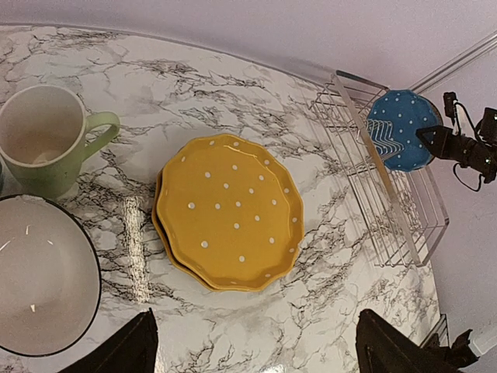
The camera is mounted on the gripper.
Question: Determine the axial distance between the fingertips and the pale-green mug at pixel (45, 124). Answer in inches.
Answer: 5.6 inches

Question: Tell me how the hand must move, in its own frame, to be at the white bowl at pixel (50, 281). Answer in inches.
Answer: Left: 7.9 inches, down: 3.0 inches and forward: 3.1 inches

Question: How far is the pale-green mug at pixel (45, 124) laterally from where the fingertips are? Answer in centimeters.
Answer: Left: 20.5 centimeters

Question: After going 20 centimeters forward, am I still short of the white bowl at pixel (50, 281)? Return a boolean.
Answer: False

